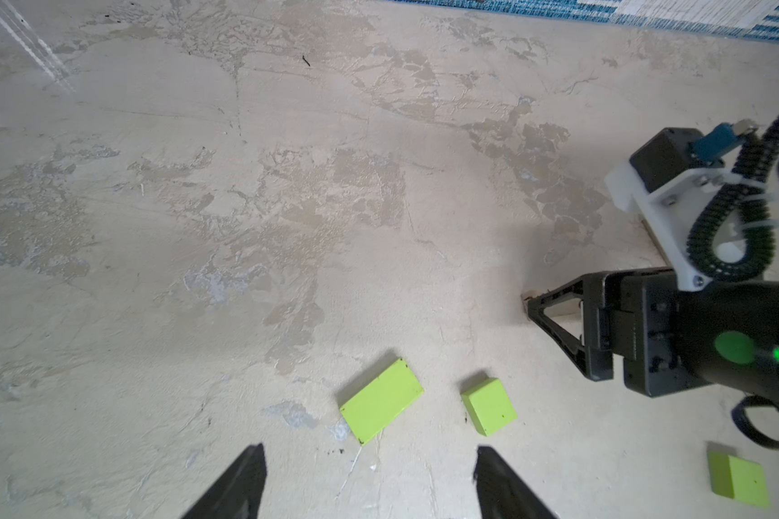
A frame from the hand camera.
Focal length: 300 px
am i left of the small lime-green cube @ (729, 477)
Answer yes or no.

Yes.

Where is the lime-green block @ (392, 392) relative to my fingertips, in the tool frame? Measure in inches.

Right: 0.7 inches, down: 3.9 inches, forward: 4.1 inches.

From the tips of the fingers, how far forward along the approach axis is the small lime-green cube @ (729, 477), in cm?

Roughly 8.2 centimeters.

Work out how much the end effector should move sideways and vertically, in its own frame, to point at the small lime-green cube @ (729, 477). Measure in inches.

Right: 11.4 inches, down: 6.6 inches.

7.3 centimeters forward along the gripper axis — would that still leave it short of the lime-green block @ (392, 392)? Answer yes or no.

Yes.

